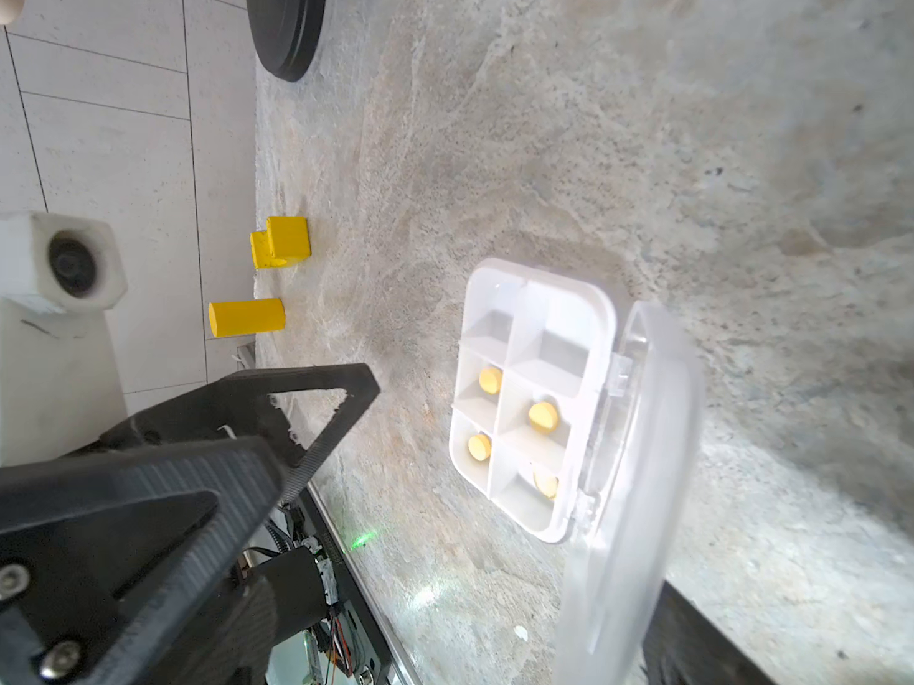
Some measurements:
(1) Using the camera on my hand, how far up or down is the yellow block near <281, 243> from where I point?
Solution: Up by 1.3 cm.
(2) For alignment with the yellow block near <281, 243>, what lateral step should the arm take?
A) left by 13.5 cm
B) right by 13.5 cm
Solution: A)
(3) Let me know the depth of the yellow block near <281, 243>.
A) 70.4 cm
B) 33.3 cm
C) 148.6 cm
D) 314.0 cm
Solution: B)
